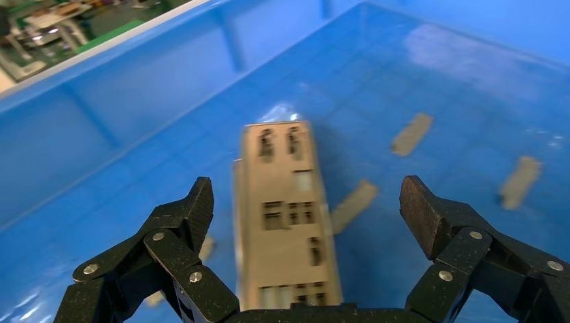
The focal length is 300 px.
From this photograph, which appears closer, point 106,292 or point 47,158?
point 106,292

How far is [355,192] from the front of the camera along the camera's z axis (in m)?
0.200

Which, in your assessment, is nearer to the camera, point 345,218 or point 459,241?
point 459,241

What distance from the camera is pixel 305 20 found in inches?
12.14

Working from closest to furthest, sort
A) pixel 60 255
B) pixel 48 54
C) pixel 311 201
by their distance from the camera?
pixel 311 201 → pixel 60 255 → pixel 48 54

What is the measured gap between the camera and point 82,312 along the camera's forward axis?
7.7 centimetres

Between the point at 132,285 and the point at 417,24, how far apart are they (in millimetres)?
339

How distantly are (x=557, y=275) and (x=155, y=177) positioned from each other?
0.774 ft

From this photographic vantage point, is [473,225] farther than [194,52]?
No

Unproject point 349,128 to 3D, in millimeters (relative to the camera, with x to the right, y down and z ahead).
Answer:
(51, -26, 237)

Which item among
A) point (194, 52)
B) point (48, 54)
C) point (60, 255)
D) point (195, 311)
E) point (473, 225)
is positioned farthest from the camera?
point (48, 54)

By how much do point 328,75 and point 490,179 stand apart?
0.160 m

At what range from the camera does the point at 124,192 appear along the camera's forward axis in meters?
0.229

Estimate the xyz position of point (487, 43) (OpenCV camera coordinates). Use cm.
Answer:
(19.0, -11.1, 27.6)

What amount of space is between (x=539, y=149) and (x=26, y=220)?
375 millimetres

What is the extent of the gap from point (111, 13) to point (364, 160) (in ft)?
9.622

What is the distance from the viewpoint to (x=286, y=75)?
0.955 ft

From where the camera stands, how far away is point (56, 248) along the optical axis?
206mm

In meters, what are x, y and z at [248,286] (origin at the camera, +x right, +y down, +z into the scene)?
(-0.018, 0.061, 0.143)

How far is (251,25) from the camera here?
0.883ft

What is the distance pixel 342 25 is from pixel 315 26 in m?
0.032

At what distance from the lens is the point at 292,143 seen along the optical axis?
0.197 metres

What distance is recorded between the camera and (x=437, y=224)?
0.118 meters
